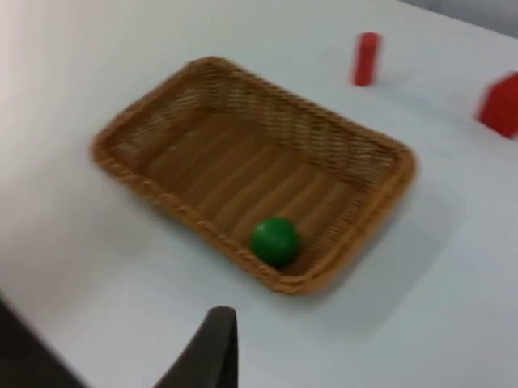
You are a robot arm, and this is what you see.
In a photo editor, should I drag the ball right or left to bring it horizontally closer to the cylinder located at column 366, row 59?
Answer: Right
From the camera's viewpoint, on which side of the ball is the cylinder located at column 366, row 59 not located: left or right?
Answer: Left
